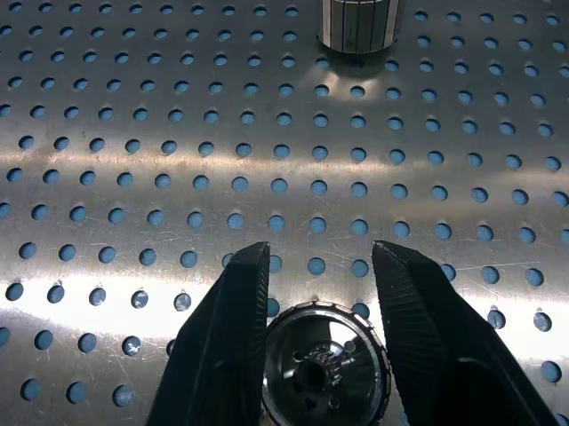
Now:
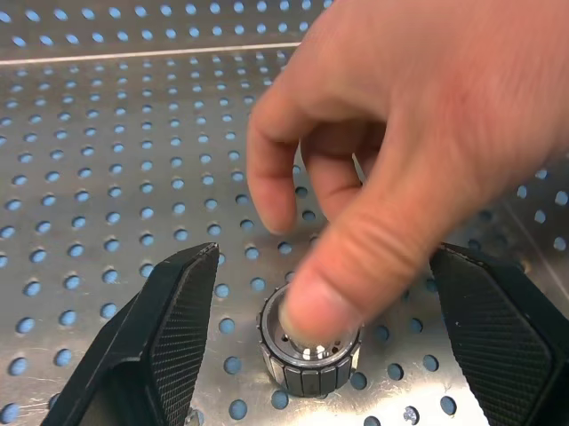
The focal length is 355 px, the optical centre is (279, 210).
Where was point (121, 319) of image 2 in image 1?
on the gripper
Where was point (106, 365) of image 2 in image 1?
on the gripper
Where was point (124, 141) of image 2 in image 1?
out of view
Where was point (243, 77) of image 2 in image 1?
out of view
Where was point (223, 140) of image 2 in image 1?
out of view
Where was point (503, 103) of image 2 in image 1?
out of view
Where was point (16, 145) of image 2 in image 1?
out of view
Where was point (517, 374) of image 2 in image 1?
on the gripper
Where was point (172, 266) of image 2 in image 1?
on the gripper
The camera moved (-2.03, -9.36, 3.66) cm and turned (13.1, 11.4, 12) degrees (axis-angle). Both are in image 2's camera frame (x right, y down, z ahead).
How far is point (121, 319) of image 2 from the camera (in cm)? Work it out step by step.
Same point in image 1: it moves with the camera, so can't triangulate
Depth by eye ≈ 6.8 cm
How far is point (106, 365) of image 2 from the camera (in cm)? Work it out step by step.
Same point in image 1: it moves with the camera, so can't triangulate
Depth by eye ≈ 5.7 cm
